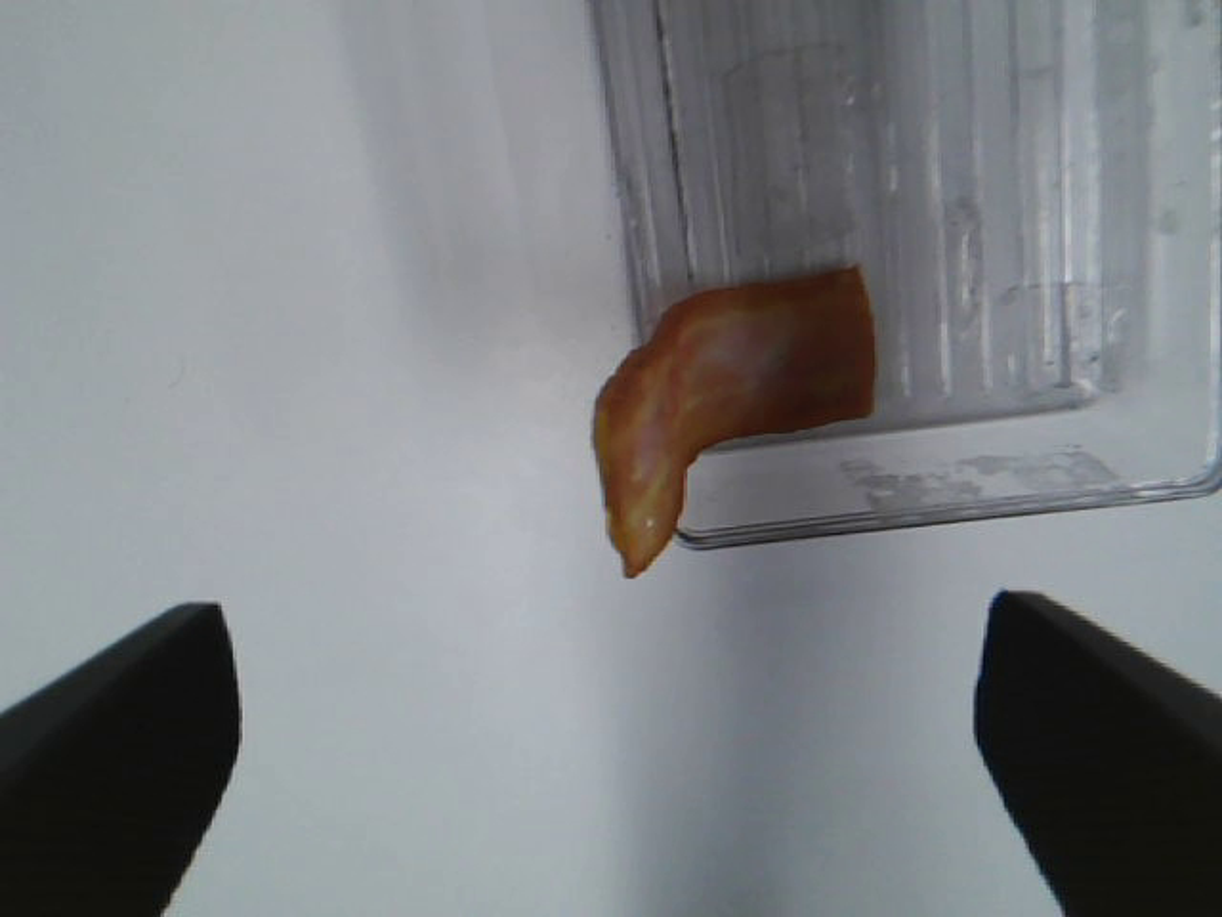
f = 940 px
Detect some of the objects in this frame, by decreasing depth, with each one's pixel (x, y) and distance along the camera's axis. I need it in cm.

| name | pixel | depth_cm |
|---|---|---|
| orange brown food piece | [778, 356] | 25.8 |
| clear plastic tray | [1026, 193] | 25.3 |

